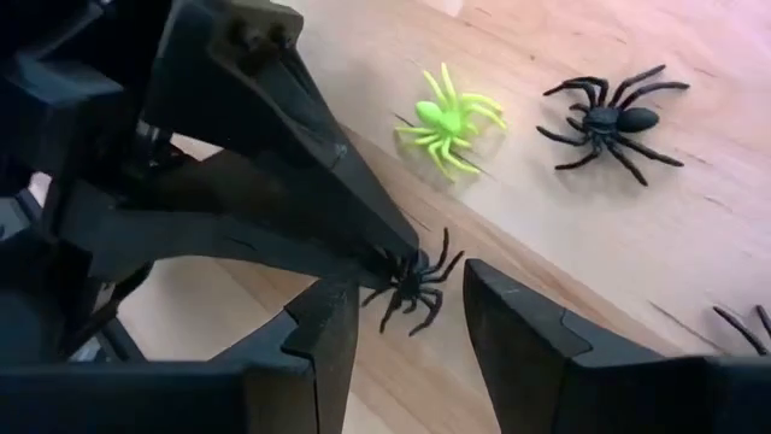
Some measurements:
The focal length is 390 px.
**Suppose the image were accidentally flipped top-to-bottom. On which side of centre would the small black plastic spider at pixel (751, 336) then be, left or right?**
right

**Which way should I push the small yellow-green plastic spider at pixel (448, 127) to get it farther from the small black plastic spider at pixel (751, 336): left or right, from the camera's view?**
left

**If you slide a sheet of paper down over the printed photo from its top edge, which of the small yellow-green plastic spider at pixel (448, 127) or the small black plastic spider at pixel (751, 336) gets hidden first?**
the small yellow-green plastic spider

